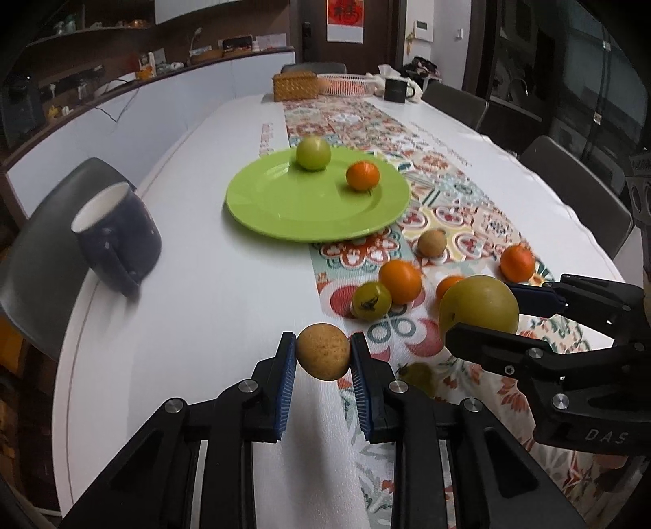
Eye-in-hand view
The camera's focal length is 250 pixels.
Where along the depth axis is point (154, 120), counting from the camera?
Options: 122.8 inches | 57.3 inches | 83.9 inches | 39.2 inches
39.2 inches
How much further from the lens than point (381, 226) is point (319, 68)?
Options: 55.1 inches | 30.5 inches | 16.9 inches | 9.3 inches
30.5 inches
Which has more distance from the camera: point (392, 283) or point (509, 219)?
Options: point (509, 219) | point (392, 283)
point (509, 219)
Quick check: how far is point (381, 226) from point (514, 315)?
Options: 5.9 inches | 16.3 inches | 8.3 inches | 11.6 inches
5.9 inches
